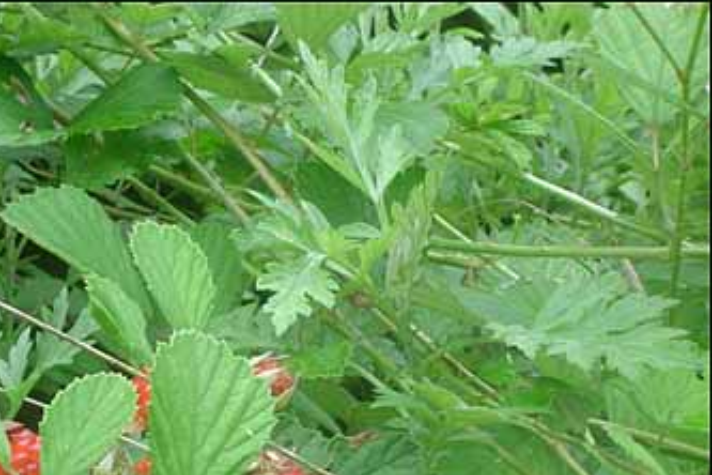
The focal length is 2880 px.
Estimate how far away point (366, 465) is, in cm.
65.7
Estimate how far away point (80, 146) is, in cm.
78.9
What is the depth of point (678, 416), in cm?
65.0
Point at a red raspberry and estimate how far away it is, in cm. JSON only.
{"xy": [20, 461], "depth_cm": 60.1}
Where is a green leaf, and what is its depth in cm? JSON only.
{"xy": [584, 324], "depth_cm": 64.9}
